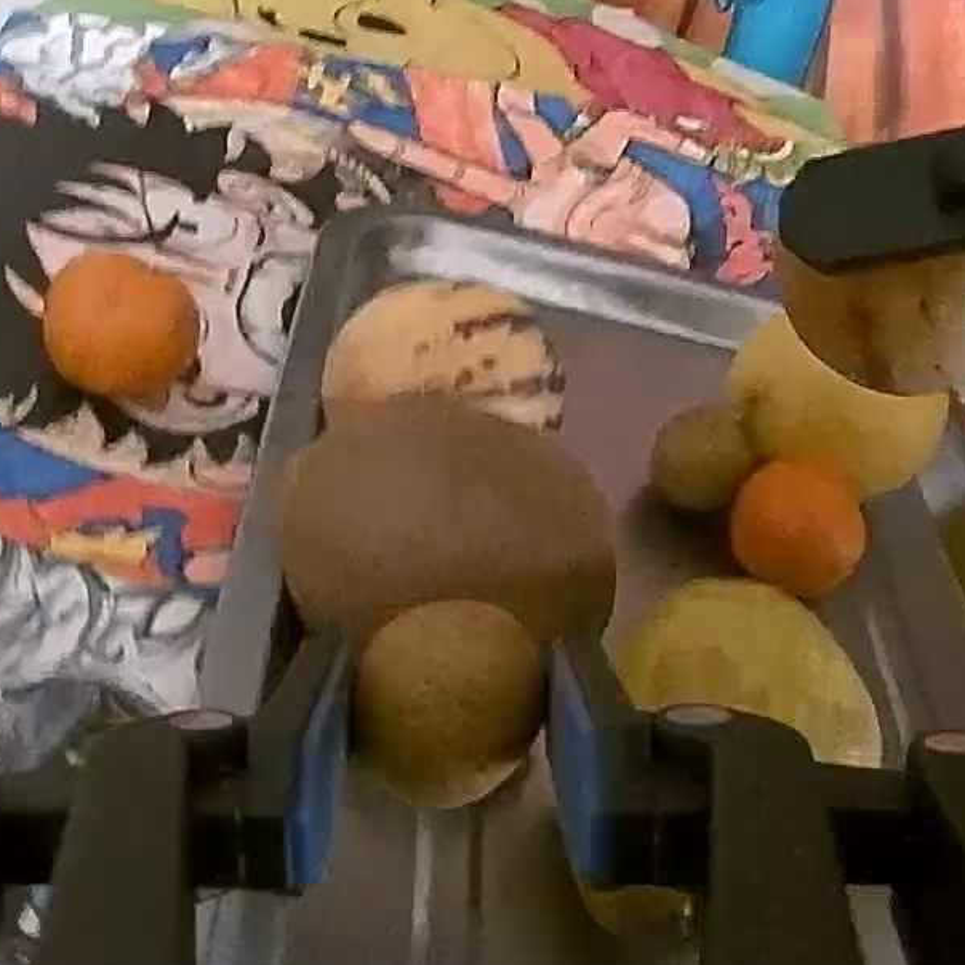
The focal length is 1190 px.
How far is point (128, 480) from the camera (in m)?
0.247
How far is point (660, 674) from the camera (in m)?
0.183
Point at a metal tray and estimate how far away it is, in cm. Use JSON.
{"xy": [468, 898], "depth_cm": 18.8}
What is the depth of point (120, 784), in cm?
8.8
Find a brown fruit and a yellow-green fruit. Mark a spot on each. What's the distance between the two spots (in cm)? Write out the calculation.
Brown fruit: at (415, 501), depth ≈ 20.5 cm
Yellow-green fruit: at (797, 407), depth ≈ 28.7 cm
Difference in the image plane ≈ 9.4 cm
Depth difference = 28.7 − 20.5 = 8.2 cm
Distance = √(difference in the image plane² + depth difference²) = √(9.4² + 8.2²) = 12.5 cm
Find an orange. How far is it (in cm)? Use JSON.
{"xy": [797, 524], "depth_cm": 26.7}
